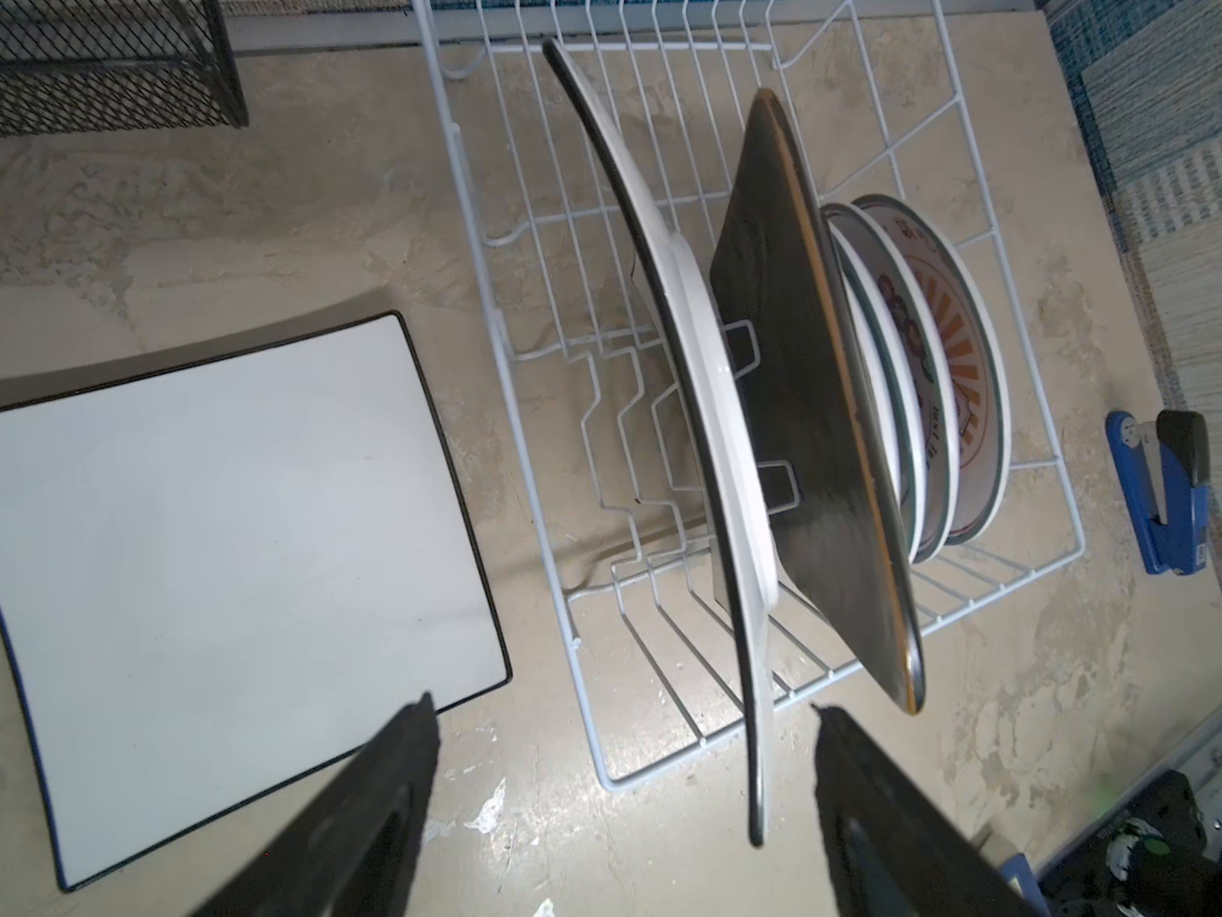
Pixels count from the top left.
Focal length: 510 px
Which half of the photo, right or left, would you crop off to get rid of the plate at <966, 329>?
=> Right
Which image half, left or right, should the arm drop a lid in so it shares a side with the blue stapler?
=> Right
